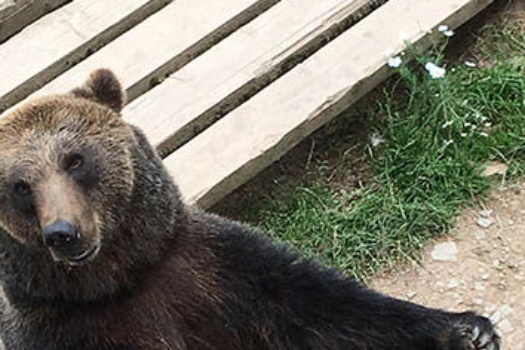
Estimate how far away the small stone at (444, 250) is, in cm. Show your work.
Edges: (430, 251), (458, 251)
Physical span: about 11.0 cm
Apparent span = 458 - 430 = 28 px
Focal length: about 1300 px
Distance = focal length * physical span / apparent span = 1300 * 11.0 / 28 = 510.7 cm
